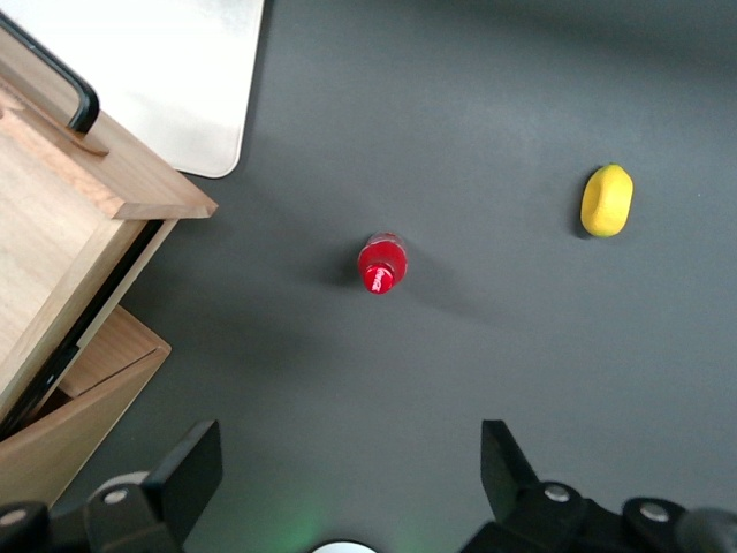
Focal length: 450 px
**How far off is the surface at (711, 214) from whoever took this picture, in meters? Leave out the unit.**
0.550

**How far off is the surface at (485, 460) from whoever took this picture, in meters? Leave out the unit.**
0.146

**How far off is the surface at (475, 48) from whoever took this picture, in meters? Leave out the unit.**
0.530

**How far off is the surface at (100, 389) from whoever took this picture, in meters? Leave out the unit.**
0.485

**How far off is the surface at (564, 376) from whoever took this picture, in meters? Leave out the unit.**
0.603

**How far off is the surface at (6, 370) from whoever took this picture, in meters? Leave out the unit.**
0.331

